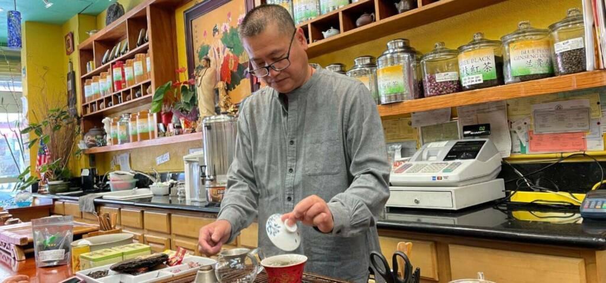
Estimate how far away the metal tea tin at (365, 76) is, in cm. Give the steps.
Edge pixels: (374, 57), (377, 103)
Physical size ≈ 22.3 cm
Size in the image = √((377 - 374)² + (103 - 57)²) = 46 px
Focal length ≈ 440 px
Distance from the camera = focal length · physical size / size in the image = 440 · 22.3 / 46 = 213.3 cm
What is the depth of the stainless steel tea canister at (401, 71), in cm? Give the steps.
Edge pixels: (397, 39), (399, 102)
Physical size ≈ 28.2 cm
Size in the image = √((399 - 397)² + (102 - 39)²) = 63 px
Distance from the camera = focal length · physical size / size in the image = 440 · 28.2 / 63 = 197.0 cm
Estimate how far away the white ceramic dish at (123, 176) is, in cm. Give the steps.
Edge pixels: (108, 175), (134, 175)
Physical size ≈ 23.8 cm
Size in the image = 134 - 108 = 26 px
Distance from the camera = focal length · physical size / size in the image = 440 · 23.8 / 26 = 402.8 cm
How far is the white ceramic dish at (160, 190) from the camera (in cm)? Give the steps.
Edge pixels: (150, 189), (169, 189)
Physical size ≈ 15.7 cm
Size in the image = 169 - 150 = 19 px
Distance from the camera = focal length · physical size / size in the image = 440 · 15.7 / 19 = 363.6 cm
